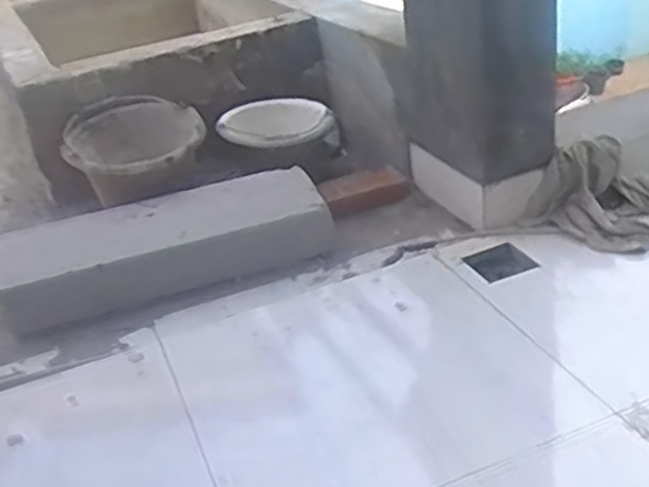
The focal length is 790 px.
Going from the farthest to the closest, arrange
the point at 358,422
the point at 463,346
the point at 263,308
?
the point at 263,308 > the point at 463,346 > the point at 358,422

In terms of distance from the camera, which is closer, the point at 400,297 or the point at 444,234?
the point at 400,297

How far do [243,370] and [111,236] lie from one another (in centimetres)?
41.6

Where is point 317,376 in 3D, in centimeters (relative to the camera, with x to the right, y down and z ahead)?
(-1.1, 19.5, 116.3)

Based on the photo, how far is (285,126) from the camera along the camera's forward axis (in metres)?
1.797

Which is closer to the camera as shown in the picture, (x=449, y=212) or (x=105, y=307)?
(x=105, y=307)

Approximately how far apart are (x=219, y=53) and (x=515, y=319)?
1010 millimetres

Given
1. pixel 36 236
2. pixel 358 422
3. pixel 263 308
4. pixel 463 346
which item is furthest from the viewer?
pixel 36 236

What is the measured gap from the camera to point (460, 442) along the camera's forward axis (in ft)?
3.455

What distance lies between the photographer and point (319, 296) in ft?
4.336

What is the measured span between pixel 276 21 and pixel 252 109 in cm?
28.1

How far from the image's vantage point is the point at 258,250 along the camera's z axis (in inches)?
56.99

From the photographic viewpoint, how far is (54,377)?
4.103 ft

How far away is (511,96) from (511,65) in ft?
0.159

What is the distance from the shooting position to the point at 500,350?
1185 millimetres

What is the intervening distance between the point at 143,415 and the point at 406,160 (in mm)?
776

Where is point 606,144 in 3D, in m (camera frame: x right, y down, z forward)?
(0.506, -0.176, 1.413)

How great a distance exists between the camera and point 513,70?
49.78 inches

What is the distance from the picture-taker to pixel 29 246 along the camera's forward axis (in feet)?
4.731

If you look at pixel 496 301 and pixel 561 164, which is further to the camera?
pixel 561 164

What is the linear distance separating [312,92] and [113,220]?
1.889 ft

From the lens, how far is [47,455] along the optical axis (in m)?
1.086

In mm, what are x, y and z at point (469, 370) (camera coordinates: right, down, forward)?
(214, 186, 1161)
